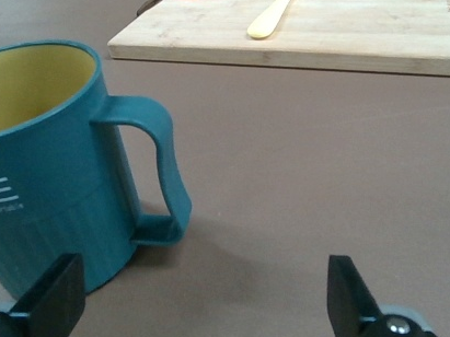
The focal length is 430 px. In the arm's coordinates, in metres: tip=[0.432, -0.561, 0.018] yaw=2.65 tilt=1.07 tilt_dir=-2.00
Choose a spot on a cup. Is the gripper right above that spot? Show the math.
Cup: at (10, 159)
Where the gripper would land: (215, 320)
Error right in the image ≈ -0.060 m
Error up in the image ≈ 0.012 m
Image right, in the arm's axes = (cos(yaw), sin(yaw)) = (cos(2.65), sin(2.65)) = (-0.882, 0.472)
Image up, in the arm's axes = (-sin(yaw), cos(yaw)) = (-0.472, -0.882)
Move = error right * image right + error up * image up = -0.060 * (-0.882, 0.472) + 0.012 * (-0.472, -0.882) = (0.047, -0.039) m
Goal = tip + move = (0.432, -0.561) + (0.047, -0.039) = (0.479, -0.600) m
Distance to move = sqrt(0.047^2 + (-0.039)^2) = 0.061 m
Lined up (within 0.02 m)? 0.061 >= 0.02, so no
